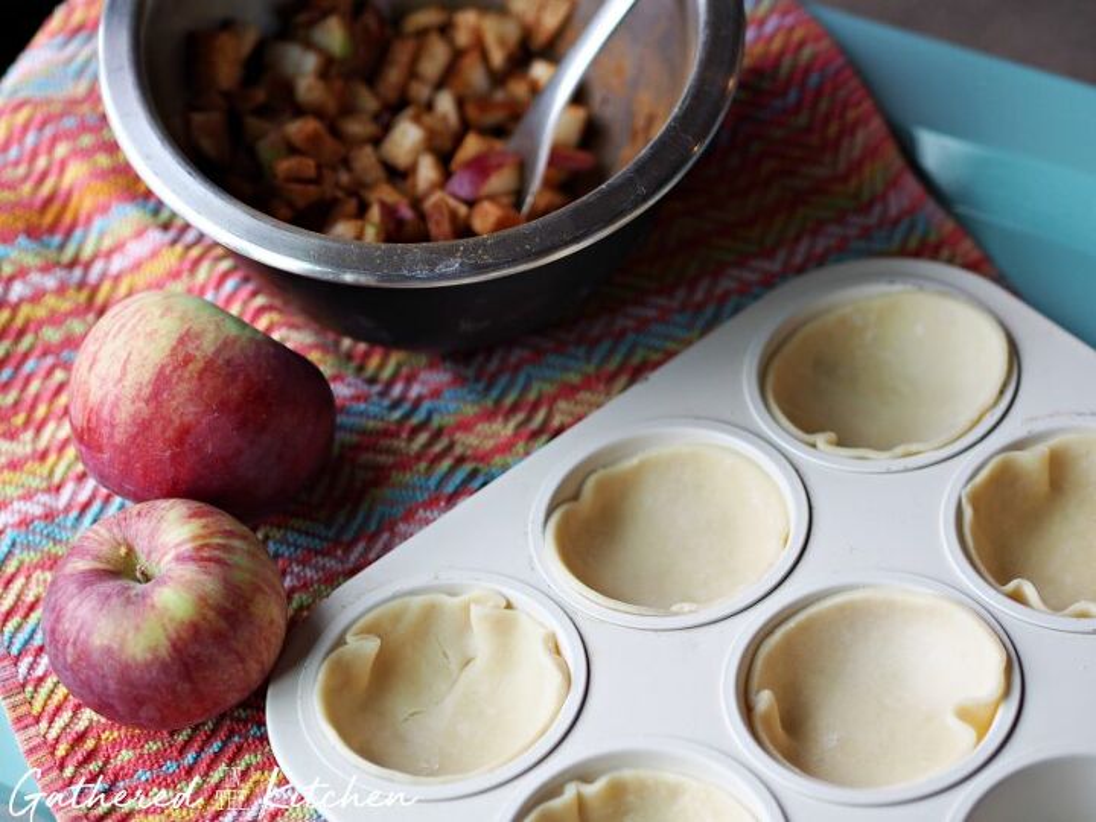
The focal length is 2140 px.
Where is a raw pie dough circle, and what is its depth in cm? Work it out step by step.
Position in the image: (877, 687)
Opposite edges: (749, 705), (1008, 665)
Size in the image = √((1008 - 749)² + (705 - 665)²) = 262 px
Physical size ≈ 6.6 cm
Depth = focal length × physical size / size in the image = 2140 × 6.6 / 262 = 53.9 cm
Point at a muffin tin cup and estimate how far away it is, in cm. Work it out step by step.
Position in the image: (440, 784)
Opposite edges: (303, 735), (580, 638)
Size in the image = √((580 - 303)² + (735 - 638)²) = 293 px
Physical size ≈ 7.3 cm
Depth = focal length × physical size / size in the image = 2140 × 7.3 / 293 = 53.3 cm
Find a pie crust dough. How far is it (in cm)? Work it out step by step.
Position in the image: (442, 685)
Opposite edges: (320, 704), (567, 667)
Size in the image = √((567 - 320)² + (704 - 667)²) = 250 px
Physical size ≈ 6.3 cm
Depth = focal length × physical size / size in the image = 2140 × 6.3 / 250 = 53.9 cm
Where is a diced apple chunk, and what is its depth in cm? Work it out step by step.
Position in the image: (486, 177)
Opposite edges: (446, 191), (519, 165)
Size in the image = √((519 - 446)² + (191 - 165)²) = 77 px
Physical size ≈ 2.3 cm
Depth = focal length × physical size / size in the image = 2140 × 2.3 / 77 = 63.9 cm
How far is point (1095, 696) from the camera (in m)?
0.52
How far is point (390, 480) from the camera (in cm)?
60.1
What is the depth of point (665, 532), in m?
0.58
